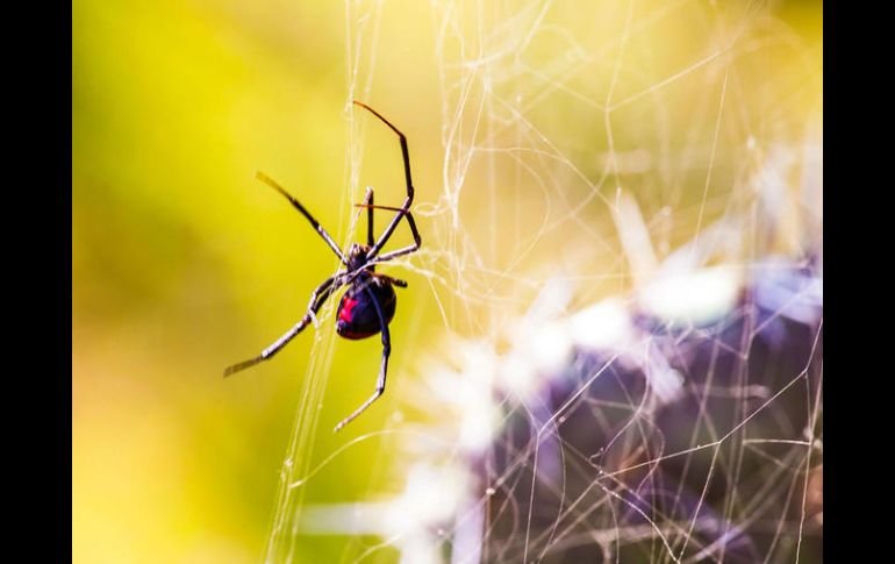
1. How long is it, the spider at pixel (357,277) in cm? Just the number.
3.5
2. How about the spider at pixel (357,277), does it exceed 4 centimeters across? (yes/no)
no
